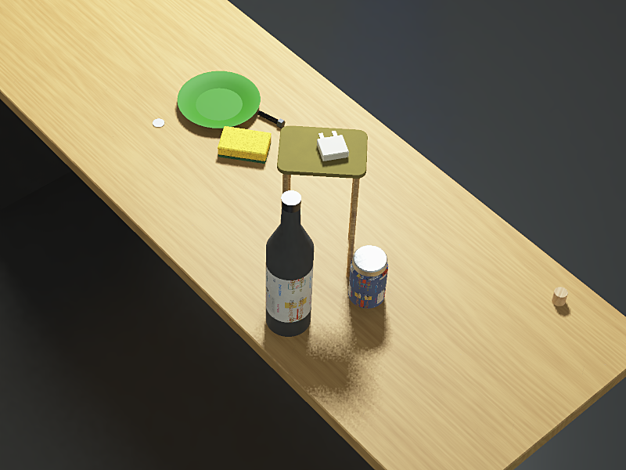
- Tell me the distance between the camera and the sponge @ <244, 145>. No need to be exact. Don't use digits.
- Two hundred thirty-six centimetres.
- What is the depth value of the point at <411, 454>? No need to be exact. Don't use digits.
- One hundred ninety-seven centimetres.
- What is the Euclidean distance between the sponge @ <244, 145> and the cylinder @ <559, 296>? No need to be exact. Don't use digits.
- Sixty-four centimetres.
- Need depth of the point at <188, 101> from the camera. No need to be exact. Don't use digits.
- Two hundred forty-six centimetres.
